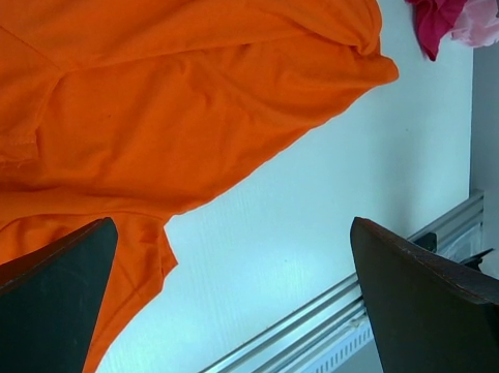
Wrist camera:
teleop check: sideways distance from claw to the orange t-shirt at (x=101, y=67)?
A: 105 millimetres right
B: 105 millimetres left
B
